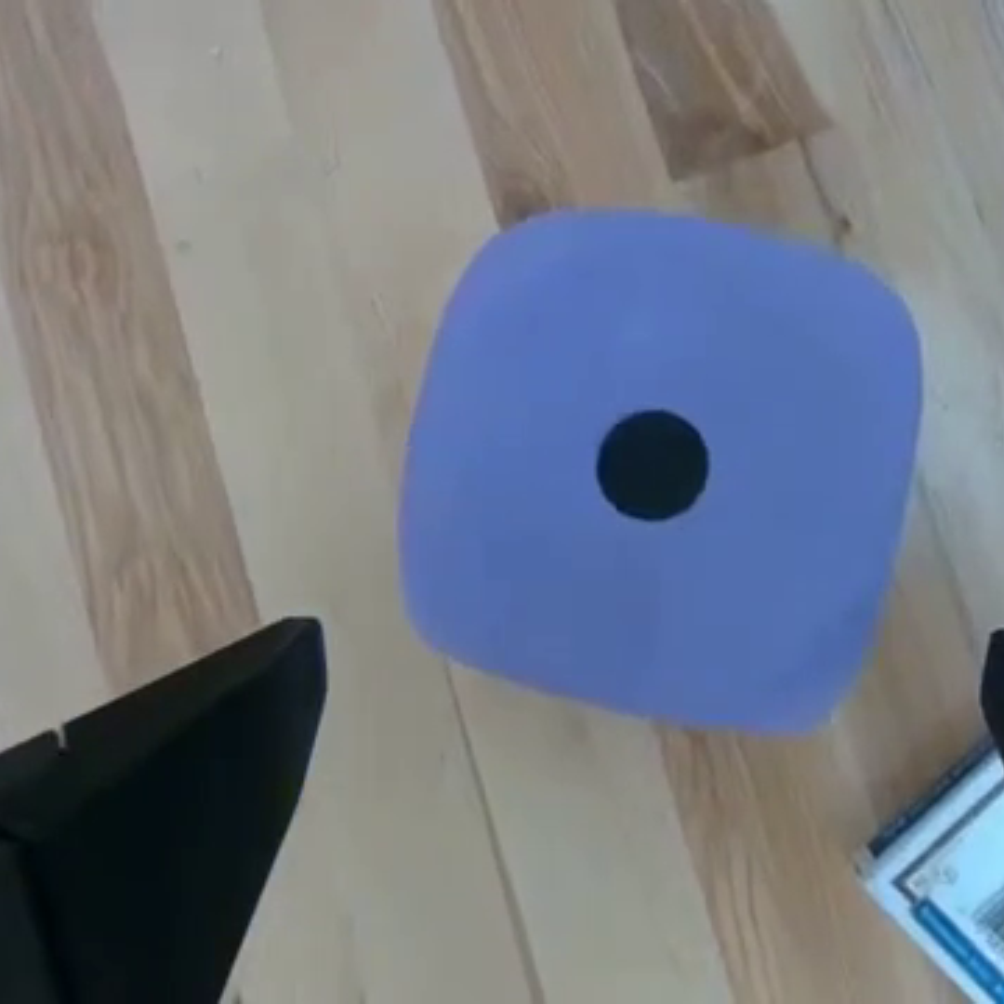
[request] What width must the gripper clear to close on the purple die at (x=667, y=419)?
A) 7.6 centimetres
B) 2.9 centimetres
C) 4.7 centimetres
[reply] A
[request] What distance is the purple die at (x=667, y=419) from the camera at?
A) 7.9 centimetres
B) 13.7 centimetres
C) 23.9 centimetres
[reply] B
